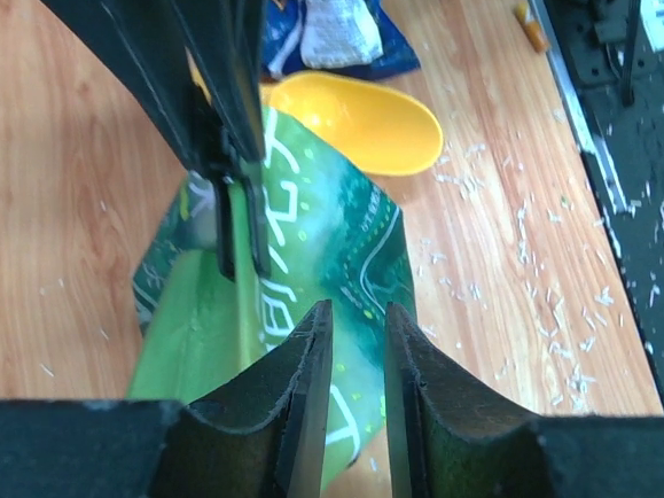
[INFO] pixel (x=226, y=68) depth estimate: 15 cm
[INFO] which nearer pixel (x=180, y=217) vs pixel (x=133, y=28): Pixel (x=133, y=28)
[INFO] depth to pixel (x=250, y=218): 19 cm
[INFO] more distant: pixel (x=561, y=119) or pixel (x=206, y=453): Pixel (x=561, y=119)
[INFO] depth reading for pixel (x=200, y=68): 15 cm
